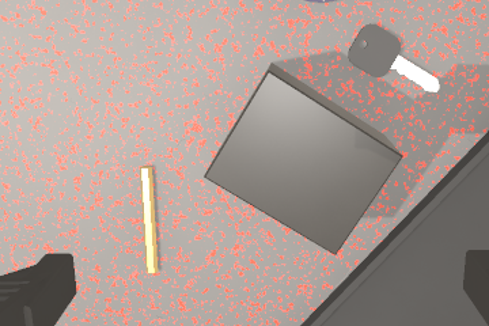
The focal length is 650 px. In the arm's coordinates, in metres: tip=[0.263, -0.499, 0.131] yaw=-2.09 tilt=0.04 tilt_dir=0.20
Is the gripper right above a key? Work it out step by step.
Key: pixel (386, 57)
Going straight down, the gripper lands at: (279, 158)
Error right in the image ~ 0.051 m
Error up in the image ~ 0.038 m
Image right, in the arm's axes = (cos(yaw), sin(yaw)) = (cos(-2.09), sin(-2.09)) = (-0.496, -0.868)
Image up, in the arm's axes = (-sin(yaw), cos(yaw)) = (0.868, -0.496)
Move = error right * image right + error up * image up = 0.051 * (-0.496, -0.868) + 0.038 * (0.868, -0.496) = (0.008, -0.063) m
Target = tip + move = (0.263, -0.499) + (0.008, -0.063) = (0.271, -0.562) m
Distance to move = sqrt(0.008**2 + (-0.063)**2) = 0.064 m
Lined up (within 0.02 m)? 0.064 >= 0.02, so no
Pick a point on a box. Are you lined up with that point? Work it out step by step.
Box: pixel (303, 160)
Going straight down, the gripper lands at: (279, 158)
Error right in the image ~ 0.010 m
Error up in the image ~ -0.001 m
Image right, in the arm's axes = (cos(yaw), sin(yaw)) = (cos(-2.09), sin(-2.09)) = (-0.496, -0.868)
Image up, in the arm's axes = (-sin(yaw), cos(yaw)) = (0.868, -0.496)
Move = error right * image right + error up * image up = 0.010 * (-0.496, -0.868) + (-0.001) * (0.868, -0.496) = (-0.006, -0.008) m
Target = tip + move = (0.263, -0.499) + (-0.006, -0.008) = (0.257, -0.507) m
Distance to move = sqrt((-0.006)**2 + (-0.008)**2) = 0.010 m
Lined up (within 0.02 m)? 0.010 < 0.02, so yes
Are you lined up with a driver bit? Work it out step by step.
Driver bit: pixel (148, 219)
Going straight down, the gripper lands at: (279, 158)
Error right in the image ~ -0.068 m
Error up in the image ~ -0.042 m
Image right, in the arm's axes = (cos(yaw), sin(yaw)) = (cos(-2.09), sin(-2.09)) = (-0.496, -0.868)
Image up, in the arm's axes = (-sin(yaw), cos(yaw)) = (0.868, -0.496)
Move = error right * image right + error up * image up = -0.068 * (-0.496, -0.868) + (-0.042) * (0.868, -0.496) = (-0.003, 0.080) m
Target = tip + move = (0.263, -0.499) + (-0.003, 0.080) = (0.260, -0.419) m
Distance to move = sqrt((-0.003)**2 + 0.080**2) = 0.080 m
Lined up (within 0.02 m)? 0.080 >= 0.02, so no
